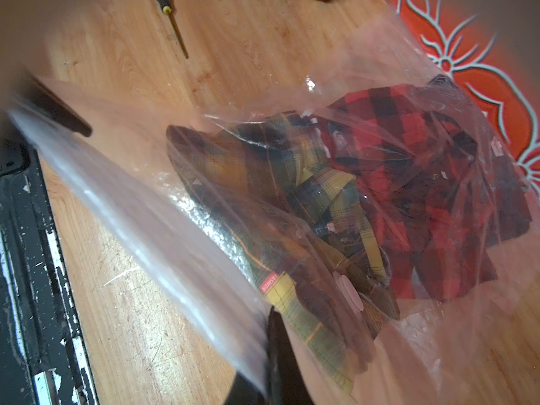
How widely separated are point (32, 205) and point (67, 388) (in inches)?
9.43

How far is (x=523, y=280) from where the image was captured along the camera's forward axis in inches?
14.08

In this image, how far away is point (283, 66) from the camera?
42.5 cm

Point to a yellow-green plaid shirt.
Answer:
[300,168]

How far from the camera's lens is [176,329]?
12.25 inches

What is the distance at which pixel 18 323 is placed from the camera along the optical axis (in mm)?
296

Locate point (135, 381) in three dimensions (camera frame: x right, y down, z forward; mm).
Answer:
(-173, 215, 294)

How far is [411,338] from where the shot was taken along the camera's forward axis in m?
0.32

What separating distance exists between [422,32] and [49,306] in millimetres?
787

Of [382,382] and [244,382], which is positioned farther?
[382,382]

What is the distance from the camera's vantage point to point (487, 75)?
40.5 centimetres

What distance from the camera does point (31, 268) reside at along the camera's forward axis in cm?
31.4

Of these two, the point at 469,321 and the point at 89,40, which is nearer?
the point at 469,321

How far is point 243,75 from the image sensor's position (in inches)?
16.28

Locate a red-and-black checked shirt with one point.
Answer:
[423,175]

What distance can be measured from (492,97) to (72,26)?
2.537 ft

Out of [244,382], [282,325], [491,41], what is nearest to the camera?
[244,382]

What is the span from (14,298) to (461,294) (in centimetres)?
62.5

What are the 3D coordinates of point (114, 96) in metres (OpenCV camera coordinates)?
(-0.265, -0.170, 0.382)
